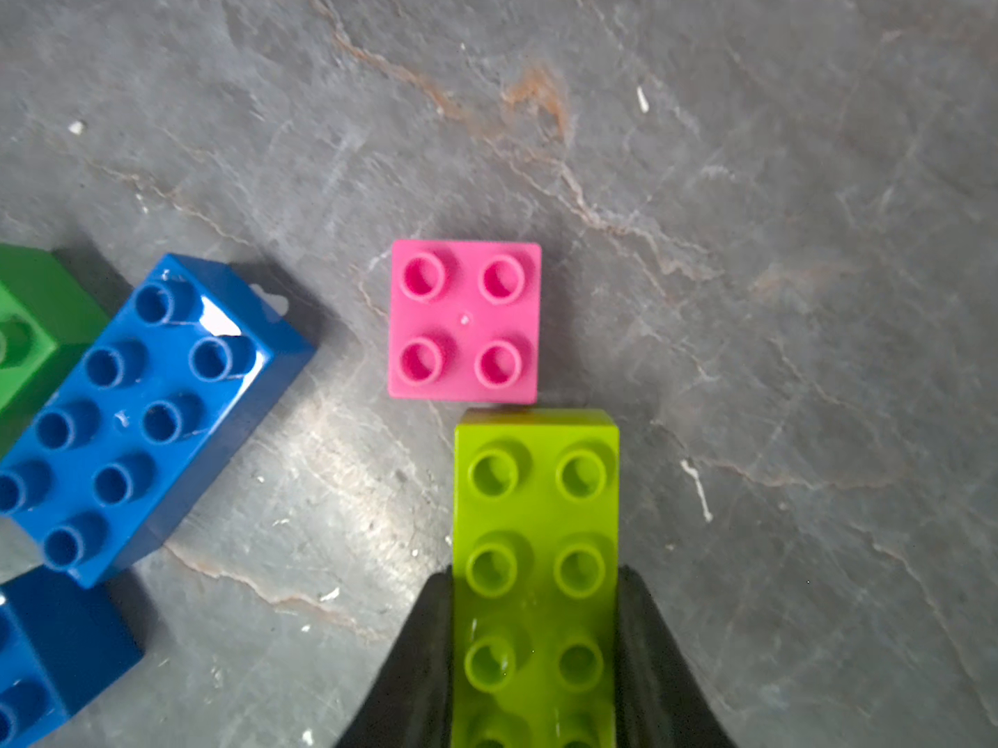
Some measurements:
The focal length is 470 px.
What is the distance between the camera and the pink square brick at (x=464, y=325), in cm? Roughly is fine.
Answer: 10 cm
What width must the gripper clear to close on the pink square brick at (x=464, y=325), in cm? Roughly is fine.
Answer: 3 cm
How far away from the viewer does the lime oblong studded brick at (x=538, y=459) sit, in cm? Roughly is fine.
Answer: 9 cm
